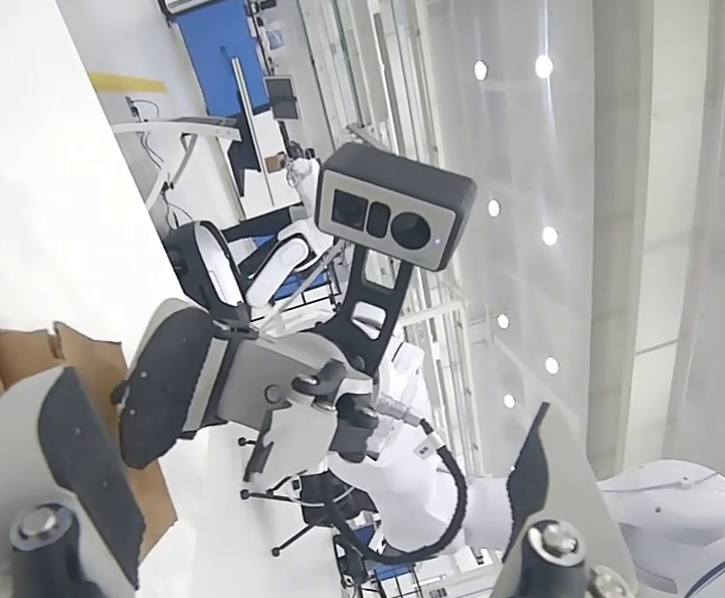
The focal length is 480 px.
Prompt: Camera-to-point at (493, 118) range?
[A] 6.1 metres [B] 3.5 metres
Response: [A] 6.1 metres

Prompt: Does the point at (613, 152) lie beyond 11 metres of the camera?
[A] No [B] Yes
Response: [A] No

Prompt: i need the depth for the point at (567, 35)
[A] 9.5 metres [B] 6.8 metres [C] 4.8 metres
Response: [C] 4.8 metres

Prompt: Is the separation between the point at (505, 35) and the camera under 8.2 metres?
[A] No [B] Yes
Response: [B] Yes

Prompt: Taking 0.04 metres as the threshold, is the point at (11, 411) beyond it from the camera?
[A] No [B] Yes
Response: [B] Yes

